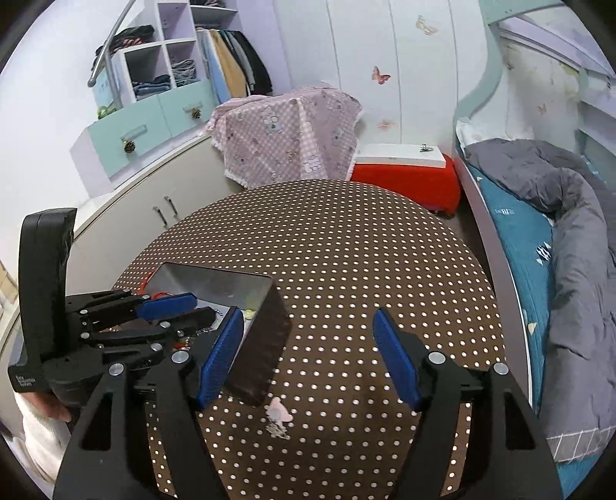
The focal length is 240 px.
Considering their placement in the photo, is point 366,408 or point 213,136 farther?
point 213,136

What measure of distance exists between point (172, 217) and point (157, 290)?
768mm

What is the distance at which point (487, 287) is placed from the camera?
0.204 metres

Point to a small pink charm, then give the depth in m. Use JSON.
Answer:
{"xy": [278, 417], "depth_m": 0.153}

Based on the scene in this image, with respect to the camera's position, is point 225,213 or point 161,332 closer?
point 161,332

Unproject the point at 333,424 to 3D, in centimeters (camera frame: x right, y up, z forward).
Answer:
(2.1, -13.5, 14.7)

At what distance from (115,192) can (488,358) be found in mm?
1030

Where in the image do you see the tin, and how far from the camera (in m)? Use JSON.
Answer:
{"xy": [216, 271], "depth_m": 0.204}

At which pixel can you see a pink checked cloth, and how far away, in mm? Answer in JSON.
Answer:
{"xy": [292, 130], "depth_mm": 913}

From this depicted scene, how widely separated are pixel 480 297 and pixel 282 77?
166.1 centimetres

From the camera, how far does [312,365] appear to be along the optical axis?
19.0cm

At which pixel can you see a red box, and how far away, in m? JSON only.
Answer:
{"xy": [404, 177], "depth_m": 1.251}

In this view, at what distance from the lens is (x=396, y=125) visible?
1.363 m

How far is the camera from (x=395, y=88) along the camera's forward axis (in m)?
1.188

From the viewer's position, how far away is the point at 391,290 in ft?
0.768

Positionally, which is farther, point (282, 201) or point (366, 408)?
point (282, 201)

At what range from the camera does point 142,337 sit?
11.2 cm

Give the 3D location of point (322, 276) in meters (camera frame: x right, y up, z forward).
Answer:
(0.018, -0.029, 0.267)

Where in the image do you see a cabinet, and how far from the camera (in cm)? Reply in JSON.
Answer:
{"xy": [161, 200], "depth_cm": 79.8}

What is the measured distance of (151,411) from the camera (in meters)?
0.158

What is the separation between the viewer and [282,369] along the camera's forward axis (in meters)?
0.192

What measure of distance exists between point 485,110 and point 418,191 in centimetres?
78.0
